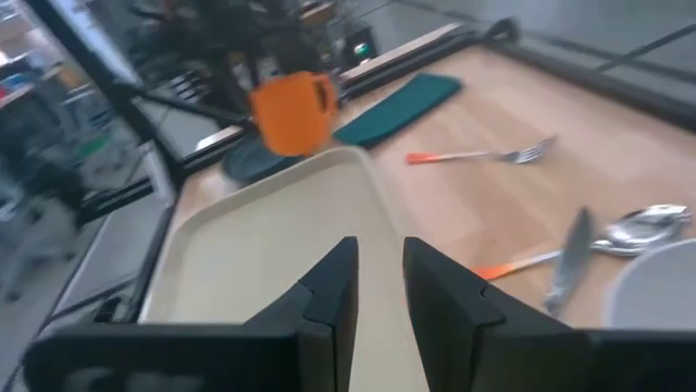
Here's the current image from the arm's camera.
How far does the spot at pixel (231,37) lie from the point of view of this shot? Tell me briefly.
40 cm or so.
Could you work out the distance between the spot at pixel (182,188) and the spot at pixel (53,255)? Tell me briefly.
~309 cm
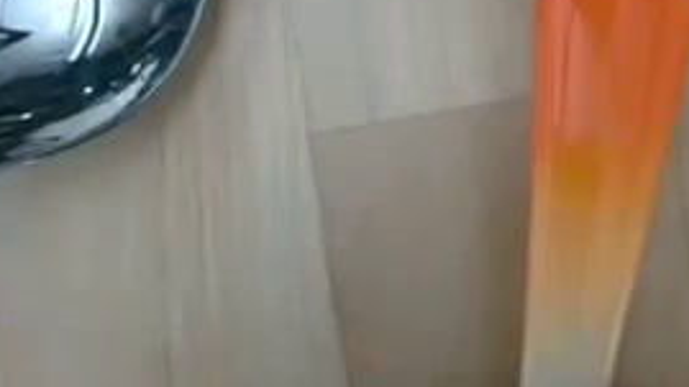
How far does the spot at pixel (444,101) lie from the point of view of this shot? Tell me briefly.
11 cm or so.
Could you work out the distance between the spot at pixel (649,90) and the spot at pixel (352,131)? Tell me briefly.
~4 cm
